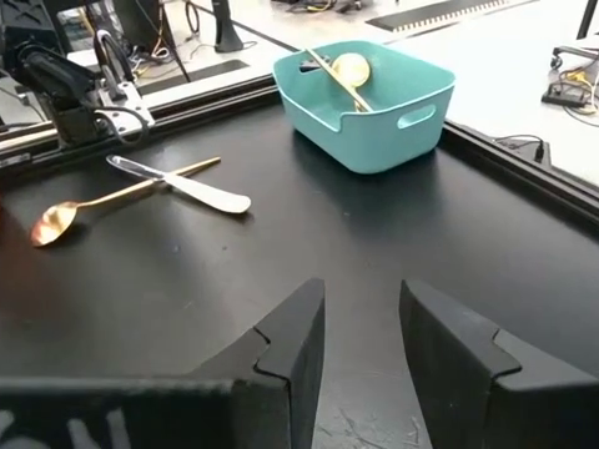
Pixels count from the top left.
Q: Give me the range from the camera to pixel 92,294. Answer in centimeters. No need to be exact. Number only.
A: 35
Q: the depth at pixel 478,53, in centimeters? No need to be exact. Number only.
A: 308
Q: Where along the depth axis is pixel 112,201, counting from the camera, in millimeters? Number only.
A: 454
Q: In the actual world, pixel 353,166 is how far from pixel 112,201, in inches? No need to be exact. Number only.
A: 10
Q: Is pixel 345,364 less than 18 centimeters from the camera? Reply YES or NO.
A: NO.
